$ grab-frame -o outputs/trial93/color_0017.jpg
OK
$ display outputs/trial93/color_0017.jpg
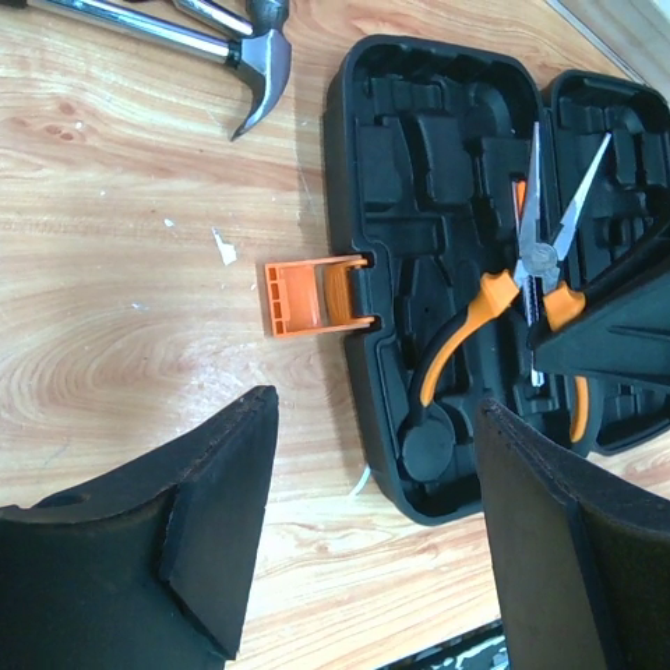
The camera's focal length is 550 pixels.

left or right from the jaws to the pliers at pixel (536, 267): Right.
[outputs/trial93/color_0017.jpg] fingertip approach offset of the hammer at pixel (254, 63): 173 millimetres.
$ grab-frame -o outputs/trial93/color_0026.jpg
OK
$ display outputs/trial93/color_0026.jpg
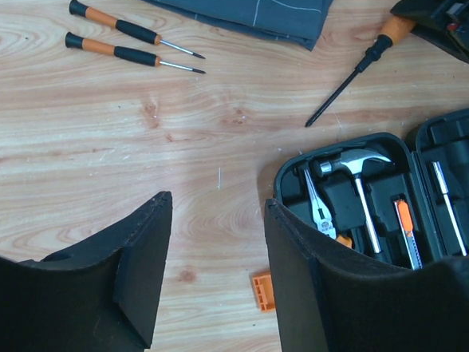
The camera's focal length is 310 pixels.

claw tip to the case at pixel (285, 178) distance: 183 millimetres.
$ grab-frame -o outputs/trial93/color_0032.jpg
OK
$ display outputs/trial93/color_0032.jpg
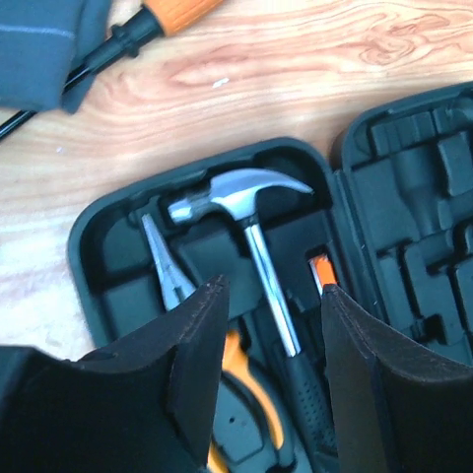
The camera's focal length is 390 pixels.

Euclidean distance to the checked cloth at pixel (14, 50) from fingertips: 156 millimetres.
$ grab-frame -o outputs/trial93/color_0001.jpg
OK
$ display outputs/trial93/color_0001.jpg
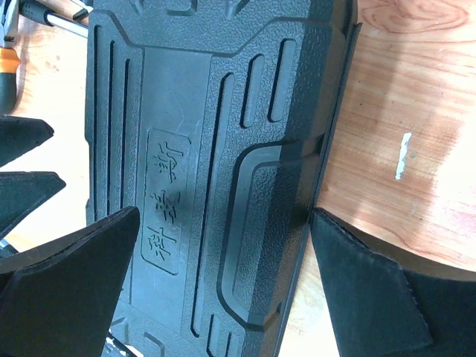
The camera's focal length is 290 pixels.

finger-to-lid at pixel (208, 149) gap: 35 millimetres.
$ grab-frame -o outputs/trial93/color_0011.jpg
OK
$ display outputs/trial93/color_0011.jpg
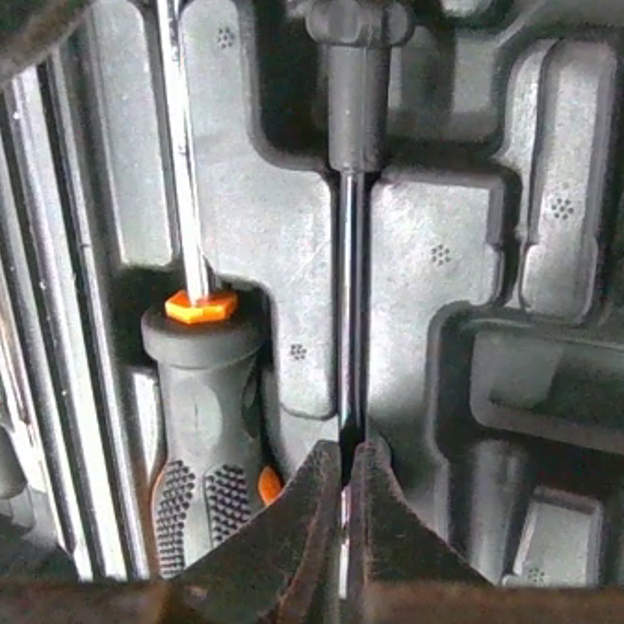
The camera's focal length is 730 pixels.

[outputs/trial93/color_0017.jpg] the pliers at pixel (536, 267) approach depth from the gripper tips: 105 millimetres.
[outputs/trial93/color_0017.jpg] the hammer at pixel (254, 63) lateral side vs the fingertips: Left.
